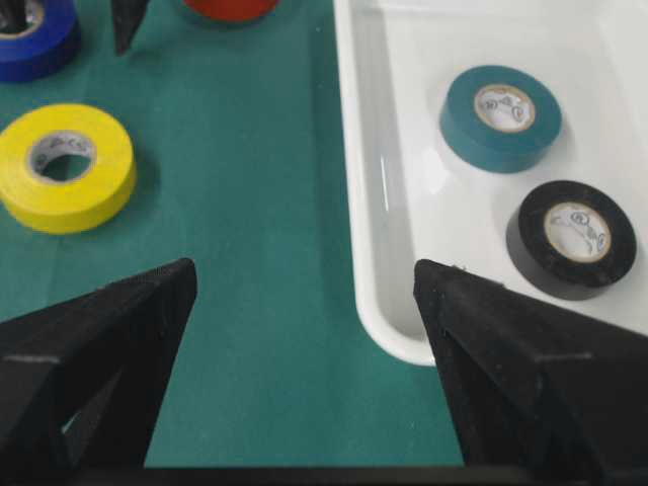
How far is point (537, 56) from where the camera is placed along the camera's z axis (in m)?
0.449

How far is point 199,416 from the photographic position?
300 millimetres

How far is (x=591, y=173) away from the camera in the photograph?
40.2 cm

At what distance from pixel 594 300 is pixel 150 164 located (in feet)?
0.838

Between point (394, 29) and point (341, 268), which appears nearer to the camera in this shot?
point (341, 268)

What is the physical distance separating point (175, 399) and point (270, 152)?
0.154 metres

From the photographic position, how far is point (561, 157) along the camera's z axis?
0.405 m

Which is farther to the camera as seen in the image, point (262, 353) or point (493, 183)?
point (493, 183)

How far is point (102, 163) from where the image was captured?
339 millimetres

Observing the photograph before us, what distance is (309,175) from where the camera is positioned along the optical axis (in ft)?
1.235

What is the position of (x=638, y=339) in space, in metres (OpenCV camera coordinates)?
(0.046, 0.013, 0.095)

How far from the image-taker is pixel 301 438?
0.300m

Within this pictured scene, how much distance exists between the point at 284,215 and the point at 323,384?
9.8 centimetres

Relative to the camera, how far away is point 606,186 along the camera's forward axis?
0.398m

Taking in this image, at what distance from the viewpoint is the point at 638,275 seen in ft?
1.206

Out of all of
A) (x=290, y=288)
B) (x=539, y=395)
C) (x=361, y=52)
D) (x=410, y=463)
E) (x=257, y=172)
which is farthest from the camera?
(x=361, y=52)

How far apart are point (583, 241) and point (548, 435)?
296mm

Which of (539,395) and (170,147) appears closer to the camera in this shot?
(539,395)

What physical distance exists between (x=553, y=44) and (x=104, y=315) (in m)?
0.430

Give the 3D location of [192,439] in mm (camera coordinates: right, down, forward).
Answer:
(-57, 85, 294)

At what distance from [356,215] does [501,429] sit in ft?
0.680

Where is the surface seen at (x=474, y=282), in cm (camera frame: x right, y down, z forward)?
(3.0, 0.6, 12.9)

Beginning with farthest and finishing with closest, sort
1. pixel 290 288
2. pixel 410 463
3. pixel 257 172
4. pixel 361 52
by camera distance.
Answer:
1. pixel 361 52
2. pixel 257 172
3. pixel 290 288
4. pixel 410 463
